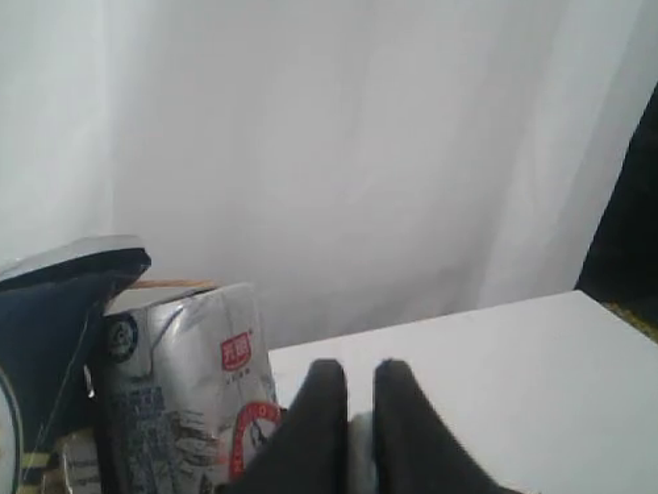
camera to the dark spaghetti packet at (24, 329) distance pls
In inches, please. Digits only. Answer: 6.7
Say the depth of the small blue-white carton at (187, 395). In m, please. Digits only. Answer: 0.193
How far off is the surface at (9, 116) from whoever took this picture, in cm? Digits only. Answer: 48.6
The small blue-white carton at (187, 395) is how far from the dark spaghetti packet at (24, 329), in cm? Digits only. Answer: 4.8
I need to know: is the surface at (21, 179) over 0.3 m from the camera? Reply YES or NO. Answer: YES.
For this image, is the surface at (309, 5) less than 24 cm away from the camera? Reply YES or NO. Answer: NO.
